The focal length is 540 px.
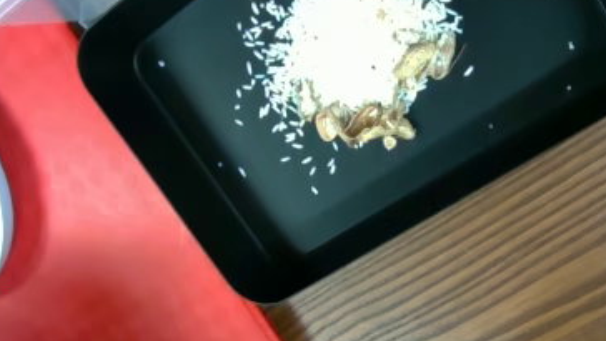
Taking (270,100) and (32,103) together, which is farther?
(32,103)

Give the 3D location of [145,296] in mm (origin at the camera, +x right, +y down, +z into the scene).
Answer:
(-107, 89, 391)

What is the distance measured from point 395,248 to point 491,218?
0.207ft

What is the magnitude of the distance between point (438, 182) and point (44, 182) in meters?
0.264

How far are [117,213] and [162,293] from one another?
0.205 feet

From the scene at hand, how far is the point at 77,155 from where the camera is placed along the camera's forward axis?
37.8 cm

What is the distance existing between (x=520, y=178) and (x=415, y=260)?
0.270 feet

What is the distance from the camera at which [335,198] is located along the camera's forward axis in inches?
13.24

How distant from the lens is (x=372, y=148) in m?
0.322

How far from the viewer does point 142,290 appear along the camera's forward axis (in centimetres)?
39.1

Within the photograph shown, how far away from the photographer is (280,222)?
0.350m

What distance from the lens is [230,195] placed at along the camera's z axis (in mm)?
356

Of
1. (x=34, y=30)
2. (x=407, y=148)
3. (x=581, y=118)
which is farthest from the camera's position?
(x=34, y=30)

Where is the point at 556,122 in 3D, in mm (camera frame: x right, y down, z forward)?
(142, -27, 286)

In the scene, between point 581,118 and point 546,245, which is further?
point 546,245

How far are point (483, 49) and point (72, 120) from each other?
26.2cm

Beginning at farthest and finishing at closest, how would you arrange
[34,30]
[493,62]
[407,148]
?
[34,30], [407,148], [493,62]

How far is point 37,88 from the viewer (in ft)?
1.228

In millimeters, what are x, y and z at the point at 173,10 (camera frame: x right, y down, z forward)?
(-74, -93, 334)

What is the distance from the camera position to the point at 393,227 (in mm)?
315

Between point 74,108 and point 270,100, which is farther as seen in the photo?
point 74,108

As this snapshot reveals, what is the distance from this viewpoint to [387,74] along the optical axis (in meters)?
0.303

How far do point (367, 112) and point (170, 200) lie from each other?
0.413 feet
